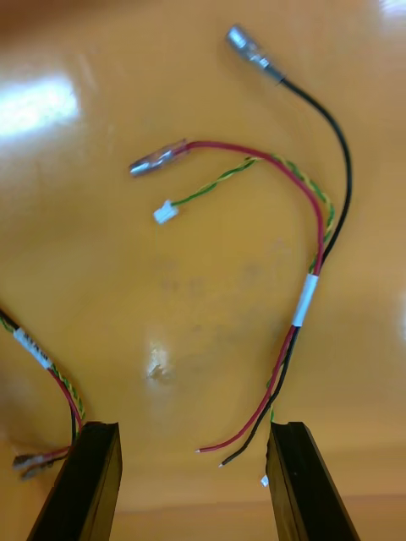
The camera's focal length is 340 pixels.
Order point (x=357, y=171) and point (x=130, y=396) by distance to the camera: which is closest?
Point (x=357, y=171), it seems.
the depth at point (x=126, y=161)?
Roughly 12.4 centimetres.
what depth is point (x=340, y=129) at
Maybe 11.4 centimetres.
